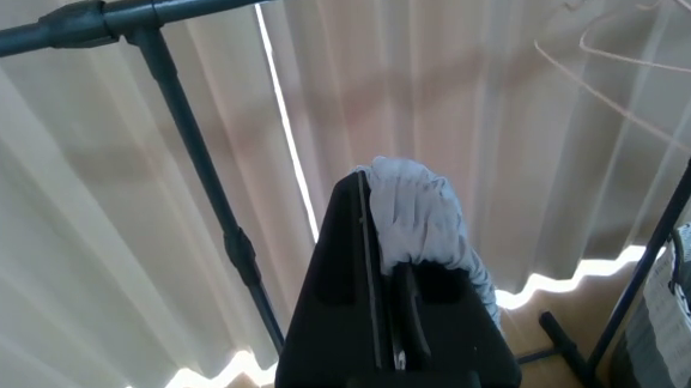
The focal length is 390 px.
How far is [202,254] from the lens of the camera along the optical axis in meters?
0.852

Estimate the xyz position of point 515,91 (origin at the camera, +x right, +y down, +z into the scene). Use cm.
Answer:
(34.7, -21.0, 79.5)

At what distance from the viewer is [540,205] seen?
100.6cm

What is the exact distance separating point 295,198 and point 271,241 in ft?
0.499

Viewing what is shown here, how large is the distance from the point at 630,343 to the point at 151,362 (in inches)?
49.55

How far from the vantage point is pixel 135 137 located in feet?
2.203

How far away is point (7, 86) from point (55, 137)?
9.4 centimetres

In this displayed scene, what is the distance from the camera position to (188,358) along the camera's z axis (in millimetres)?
1094

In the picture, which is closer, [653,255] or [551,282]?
[653,255]

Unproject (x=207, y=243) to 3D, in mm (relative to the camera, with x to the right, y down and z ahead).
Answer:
(-296, 106, 824)

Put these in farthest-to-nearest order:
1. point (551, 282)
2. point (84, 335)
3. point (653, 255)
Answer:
1. point (551, 282)
2. point (84, 335)
3. point (653, 255)

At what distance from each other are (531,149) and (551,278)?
550 mm

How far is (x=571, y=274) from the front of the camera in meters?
1.230

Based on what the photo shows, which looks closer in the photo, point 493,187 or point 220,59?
point 220,59

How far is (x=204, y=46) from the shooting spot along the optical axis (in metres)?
0.622

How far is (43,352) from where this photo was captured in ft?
3.123

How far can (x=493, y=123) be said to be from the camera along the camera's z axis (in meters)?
0.827

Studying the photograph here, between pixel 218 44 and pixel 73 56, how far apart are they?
0.215 metres

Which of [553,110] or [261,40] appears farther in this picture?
[553,110]

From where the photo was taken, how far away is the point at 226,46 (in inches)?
24.30

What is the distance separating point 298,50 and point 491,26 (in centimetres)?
34.6

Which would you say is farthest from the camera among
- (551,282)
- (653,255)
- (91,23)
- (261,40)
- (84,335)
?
(551,282)

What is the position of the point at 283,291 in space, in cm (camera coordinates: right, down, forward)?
(-16.8, 25.9, 102.5)
